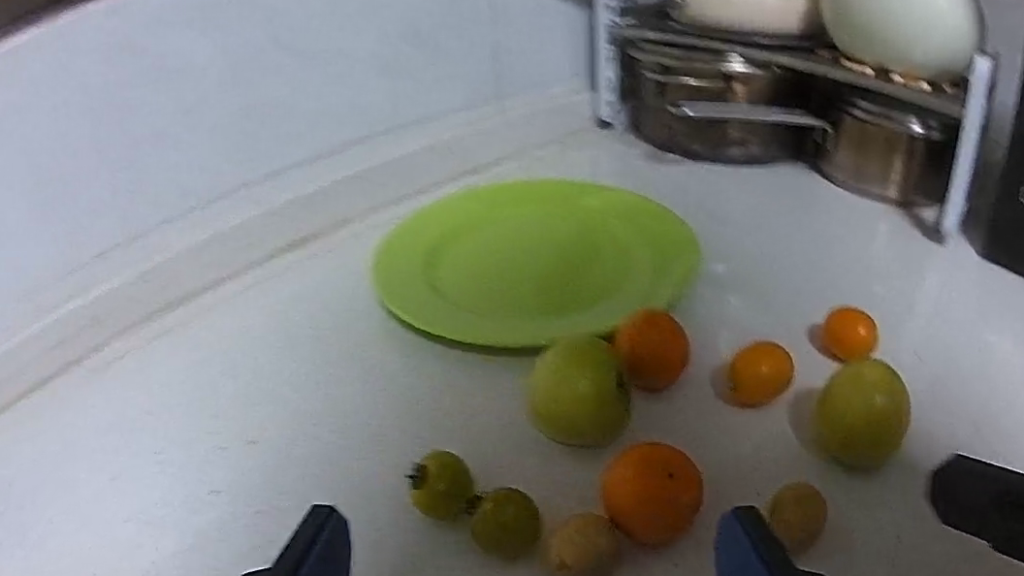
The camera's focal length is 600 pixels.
- does moving the green plate near [520, 265] to the green apple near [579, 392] mean bringing it closer to the camera or farther from the camera?
[A] closer [B] farther
- A
- Please say whether the green apple is too wide for gripper fingers that open to 11 cm.
[A] No [B] Yes
- A
- Measured against the green apple, does the black knife block near [1021, 230] sit left or right in the frame?
[A] left [B] right
- B
- Against the black knife block near [1021, 230], is the green plate near [520, 265] positioned right or left in this shot?
[A] left [B] right
- A
- With the green apple as the fixed target, is the green plate near [520, 265] moved down or up in the image?
[A] down [B] up
- A
- If the green apple were slid to the black knife block near [1021, 230], which way would it move in the image, down or up?
[A] down [B] up
- B
